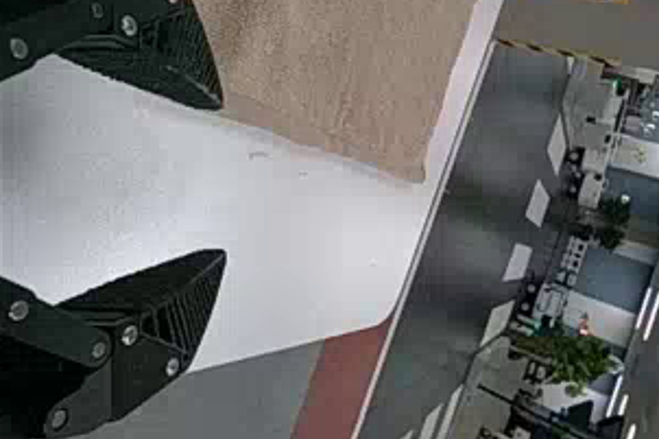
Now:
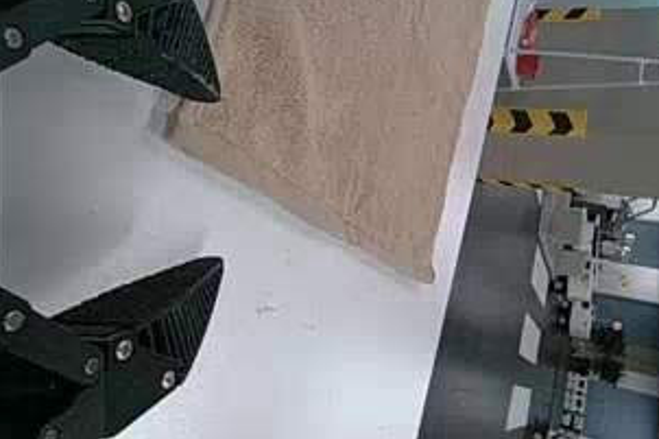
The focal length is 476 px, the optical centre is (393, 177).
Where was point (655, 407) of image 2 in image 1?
[646, 273]
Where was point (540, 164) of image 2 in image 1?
[574, 30]
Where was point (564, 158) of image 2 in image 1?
[602, 25]
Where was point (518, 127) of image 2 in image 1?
out of view
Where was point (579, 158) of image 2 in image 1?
[616, 26]
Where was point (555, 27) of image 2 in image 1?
out of view
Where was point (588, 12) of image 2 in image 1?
out of view
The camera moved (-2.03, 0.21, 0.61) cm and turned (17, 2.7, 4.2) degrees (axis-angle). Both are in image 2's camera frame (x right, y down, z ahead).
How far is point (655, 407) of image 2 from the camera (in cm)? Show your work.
Same point in image 1: (646, 273)
Lens distortion: small
Without the rotation = (646, 273) rotated by (-17, -2.7, -4.2) degrees = (655, 409)
Parallax in y = 409 - 407 = 2 px, too small to triangulate
Estimated depth: about 1282.4 cm
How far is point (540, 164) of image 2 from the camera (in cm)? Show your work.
Same point in image 1: (574, 30)
Lens distortion: small
Without the rotation = (574, 30) rotated by (-17, -2.7, -4.2) degrees = (535, 166)
Parallax in x = 535 - 540 = -5 px, too small to triangulate
Estimated depth: about 263.3 cm
